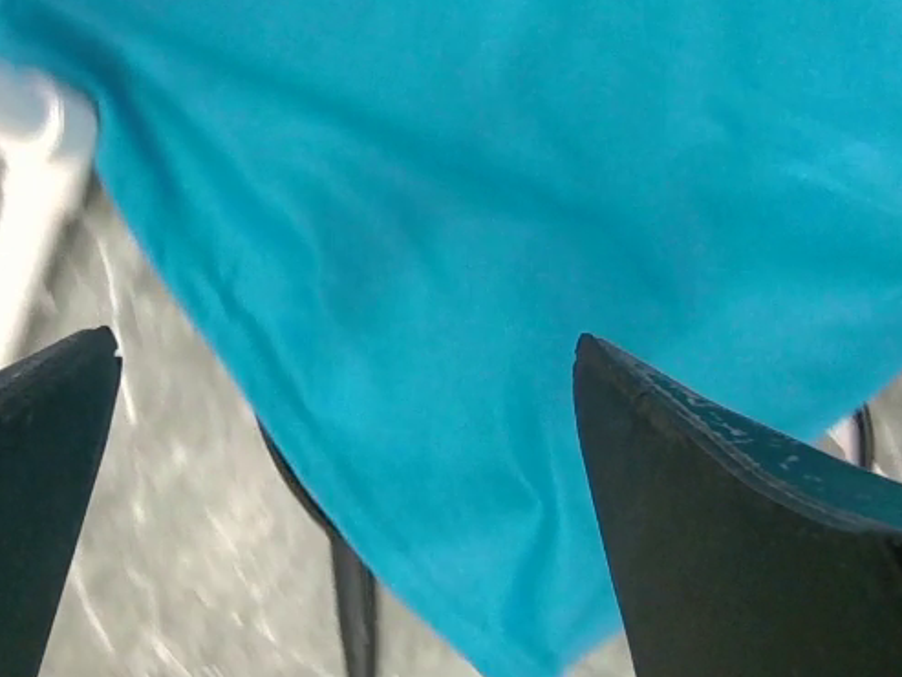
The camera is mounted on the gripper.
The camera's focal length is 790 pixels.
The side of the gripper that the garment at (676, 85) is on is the right.
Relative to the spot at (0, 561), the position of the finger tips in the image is higher.
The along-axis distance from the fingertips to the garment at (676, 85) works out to 19.1 centimetres.
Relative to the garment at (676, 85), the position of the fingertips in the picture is lower.
